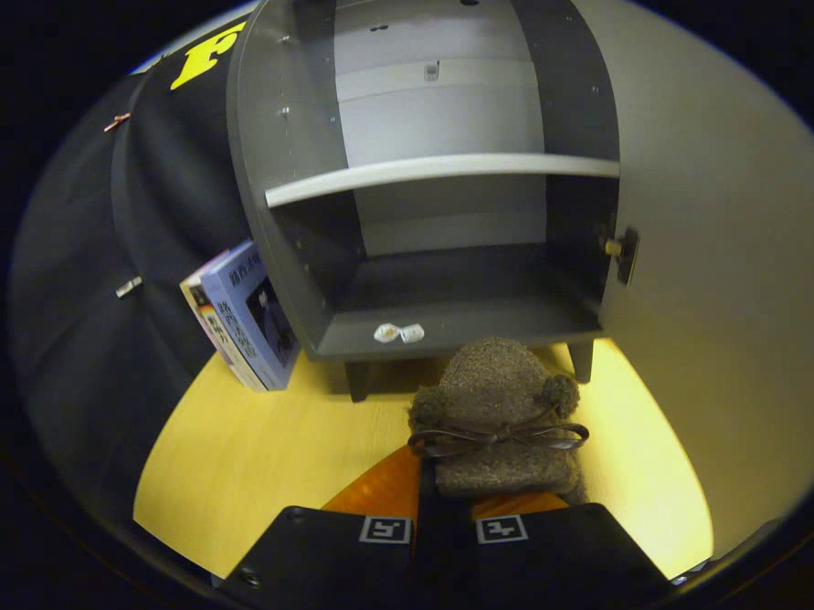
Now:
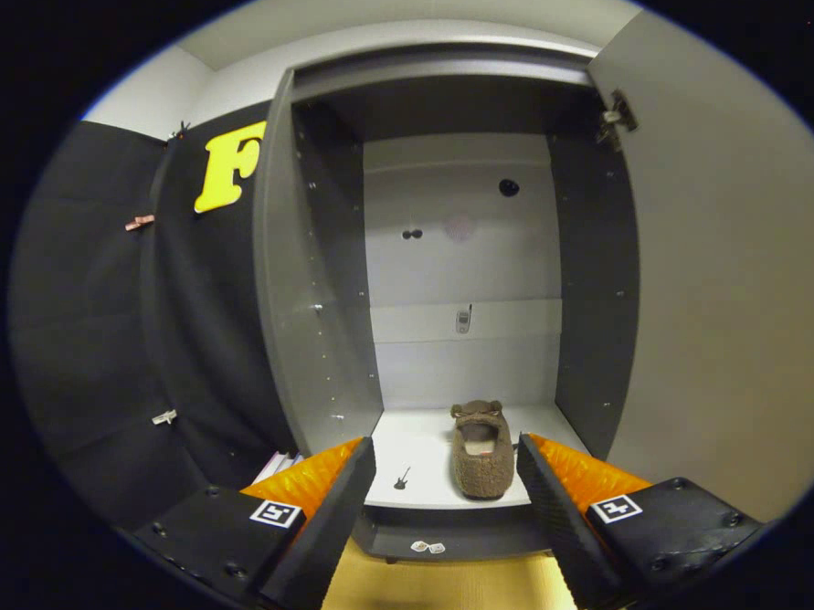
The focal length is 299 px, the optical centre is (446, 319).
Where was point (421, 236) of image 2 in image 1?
[387, 28]
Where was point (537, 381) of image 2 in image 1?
[521, 138]
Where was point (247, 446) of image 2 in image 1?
hidden
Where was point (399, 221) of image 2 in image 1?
[366, 23]
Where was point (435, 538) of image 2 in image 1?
[408, 316]
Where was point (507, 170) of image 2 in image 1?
out of view
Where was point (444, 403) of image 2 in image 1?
hidden
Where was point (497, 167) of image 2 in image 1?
out of view
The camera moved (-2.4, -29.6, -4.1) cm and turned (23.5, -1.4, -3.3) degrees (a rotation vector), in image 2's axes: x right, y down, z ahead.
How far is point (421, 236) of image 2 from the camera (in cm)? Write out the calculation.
In image 1: (387, 28)
Lens distortion: too large to triangulate
Depth ≈ 52.1 cm
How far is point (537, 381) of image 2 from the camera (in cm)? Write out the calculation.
In image 1: (521, 138)
Lens distortion: too large to triangulate
Depth ≈ 56.1 cm
